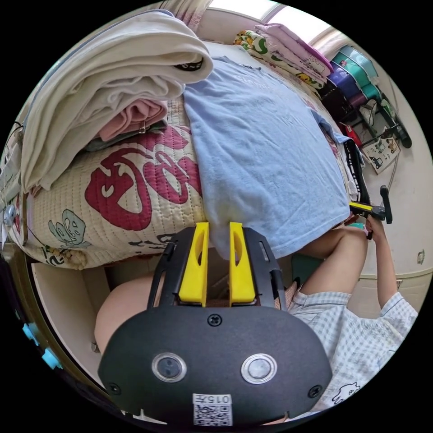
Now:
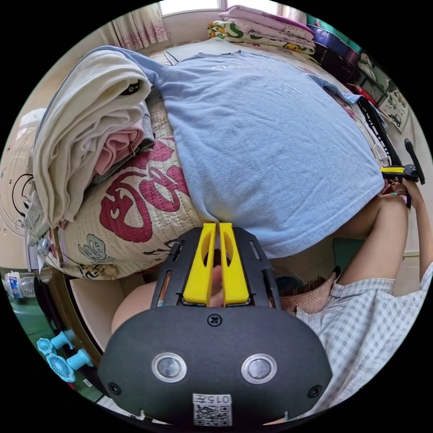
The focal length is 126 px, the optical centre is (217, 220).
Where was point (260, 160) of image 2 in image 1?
[264, 175]
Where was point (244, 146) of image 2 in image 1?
[254, 160]
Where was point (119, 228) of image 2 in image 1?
[108, 210]
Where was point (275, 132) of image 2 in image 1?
[277, 155]
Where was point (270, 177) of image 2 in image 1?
[271, 192]
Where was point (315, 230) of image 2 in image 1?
[296, 240]
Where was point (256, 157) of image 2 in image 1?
[262, 172]
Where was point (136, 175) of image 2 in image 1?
[141, 154]
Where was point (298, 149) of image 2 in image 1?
[292, 174]
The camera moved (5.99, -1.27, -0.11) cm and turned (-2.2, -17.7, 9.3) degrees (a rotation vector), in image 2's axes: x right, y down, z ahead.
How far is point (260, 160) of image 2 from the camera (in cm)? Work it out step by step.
Same point in image 1: (264, 175)
Lens distortion: too large to triangulate
Depth by eye ≈ 16.5 cm
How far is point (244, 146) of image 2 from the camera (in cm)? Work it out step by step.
Same point in image 1: (254, 160)
Lens distortion: too large to triangulate
Depth by eye ≈ 16.8 cm
